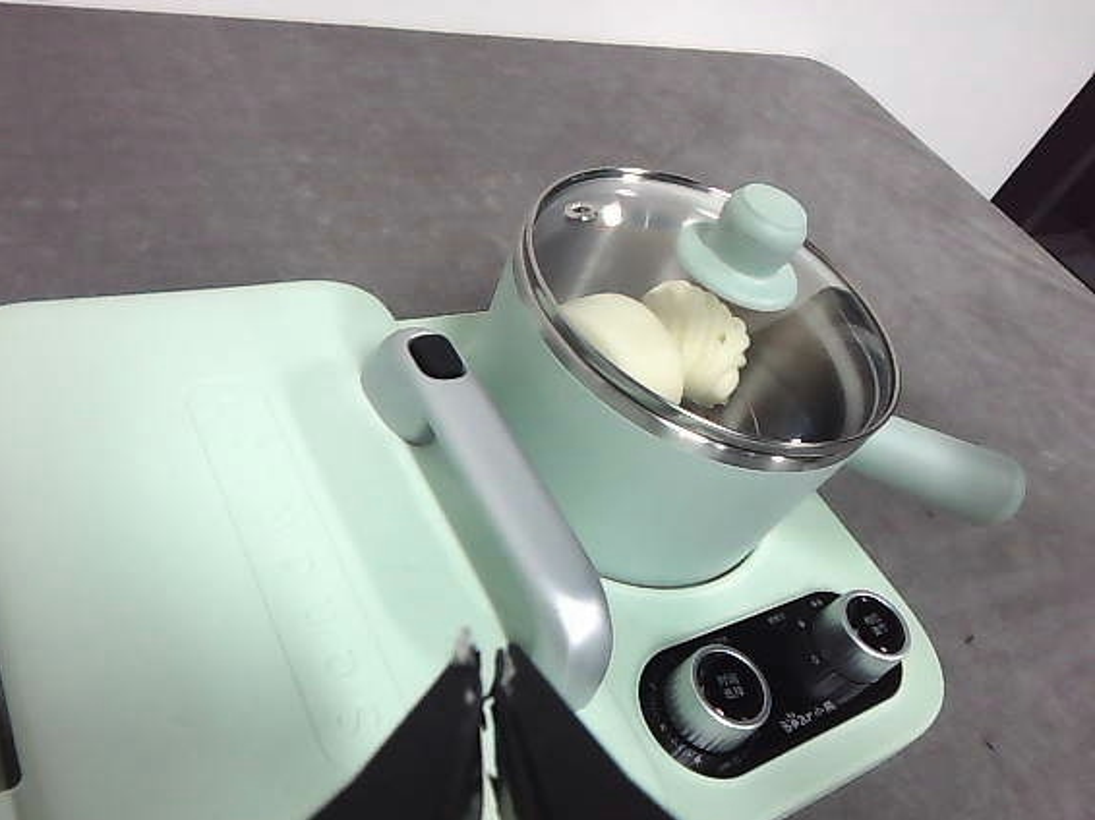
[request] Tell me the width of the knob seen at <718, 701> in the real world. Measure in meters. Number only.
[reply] 0.037
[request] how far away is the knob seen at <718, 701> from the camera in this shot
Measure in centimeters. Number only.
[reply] 31.2
